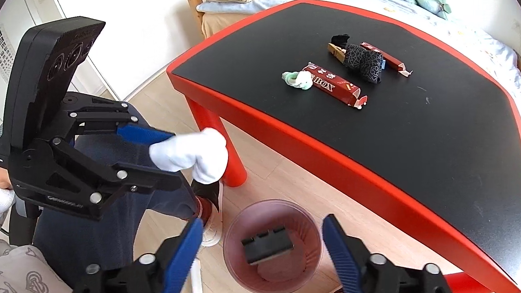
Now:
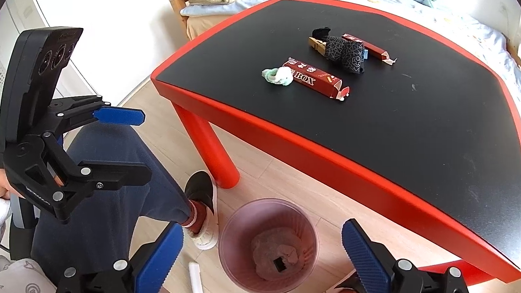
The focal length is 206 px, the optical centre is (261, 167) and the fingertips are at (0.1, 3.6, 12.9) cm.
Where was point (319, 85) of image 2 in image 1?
[338, 92]
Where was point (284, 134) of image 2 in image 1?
[301, 137]
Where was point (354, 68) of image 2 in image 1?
[372, 78]
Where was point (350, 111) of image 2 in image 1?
[367, 120]
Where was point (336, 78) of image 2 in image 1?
[355, 87]
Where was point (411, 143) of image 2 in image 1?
[421, 155]
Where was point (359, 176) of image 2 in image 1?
[370, 182]
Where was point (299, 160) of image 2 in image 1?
[314, 164]
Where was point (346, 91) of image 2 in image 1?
[364, 100]
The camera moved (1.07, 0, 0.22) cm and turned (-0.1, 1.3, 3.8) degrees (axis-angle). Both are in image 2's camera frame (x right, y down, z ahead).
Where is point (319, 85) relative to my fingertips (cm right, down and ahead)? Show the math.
Same point in image 1: (338, 92)
Lens distortion: too large to triangulate
Estimated depth ≈ 21.0 cm
Right of the camera ≈ 6.6 cm
Down from the camera ≈ -9.2 cm
Offset = (right, down, depth) − fingertips = (6.6, -9.2, 21.0) − (0.1, 3.6, 12.9) = (6.5, -12.8, 8.1) cm
If I closed now, would that point be between the fingertips? no
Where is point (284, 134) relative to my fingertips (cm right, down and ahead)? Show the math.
Same point in image 1: (301, 137)
Lens distortion: too large to triangulate
Estimated depth ≈ 19.4 cm
Right of the camera = (x − centre x) × depth / focal length = (284 − 261) × 19.4 / 206 = 2.2 cm
Down from the camera = (y − centre y) × depth / focal length = (134 − 167) × 19.4 / 206 = -3.1 cm
Offset = (right, down, depth) − fingertips = (2.2, -3.1, 19.4) − (0.1, 3.6, 12.9) = (2.1, -6.7, 6.5) cm
If I closed now, would that point be between the fingertips? no
